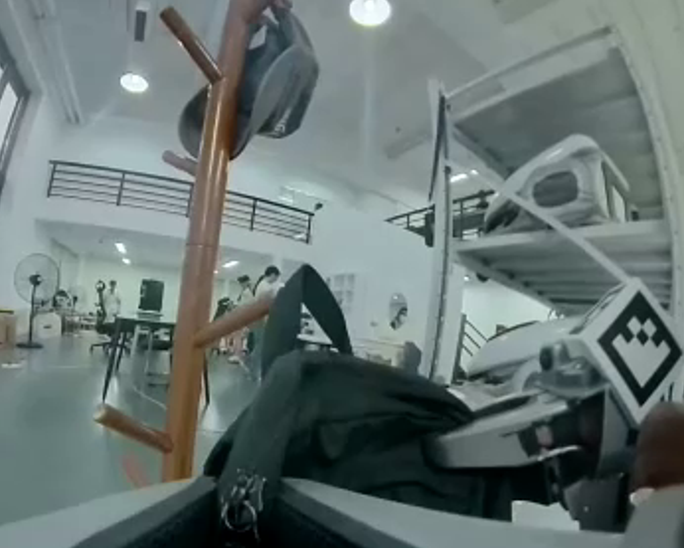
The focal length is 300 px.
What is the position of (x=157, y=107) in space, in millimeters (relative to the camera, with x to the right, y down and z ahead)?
(-3282, -3458, 4923)

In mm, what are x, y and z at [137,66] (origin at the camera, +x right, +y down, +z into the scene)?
(-3041, -3740, 3937)

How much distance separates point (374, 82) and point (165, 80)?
353.1 centimetres

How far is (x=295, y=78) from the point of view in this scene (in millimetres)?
338

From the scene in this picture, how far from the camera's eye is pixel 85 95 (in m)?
4.046

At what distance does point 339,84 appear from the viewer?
4968mm

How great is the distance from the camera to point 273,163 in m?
6.367

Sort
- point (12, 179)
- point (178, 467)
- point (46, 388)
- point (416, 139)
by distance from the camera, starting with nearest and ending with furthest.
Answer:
point (178, 467), point (46, 388), point (12, 179), point (416, 139)

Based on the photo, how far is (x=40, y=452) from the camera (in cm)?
82.7

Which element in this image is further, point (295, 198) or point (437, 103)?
point (295, 198)

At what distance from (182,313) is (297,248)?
6341 mm

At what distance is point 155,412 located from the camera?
1.816m

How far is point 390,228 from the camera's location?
5.868 metres

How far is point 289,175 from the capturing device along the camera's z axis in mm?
6622

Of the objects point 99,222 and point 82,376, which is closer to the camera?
point 82,376

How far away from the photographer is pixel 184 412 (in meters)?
0.235

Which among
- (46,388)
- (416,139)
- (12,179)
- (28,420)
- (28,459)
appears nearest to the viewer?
(28,459)

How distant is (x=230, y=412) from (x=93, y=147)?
19.018 ft

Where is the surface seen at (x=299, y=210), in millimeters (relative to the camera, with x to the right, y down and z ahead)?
(-874, -1383, 6593)

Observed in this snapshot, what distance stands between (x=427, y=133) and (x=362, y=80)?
5.884 ft

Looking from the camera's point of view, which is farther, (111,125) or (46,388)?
(111,125)

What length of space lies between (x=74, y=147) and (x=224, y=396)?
5.688 m

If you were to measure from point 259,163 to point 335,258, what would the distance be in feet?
8.321
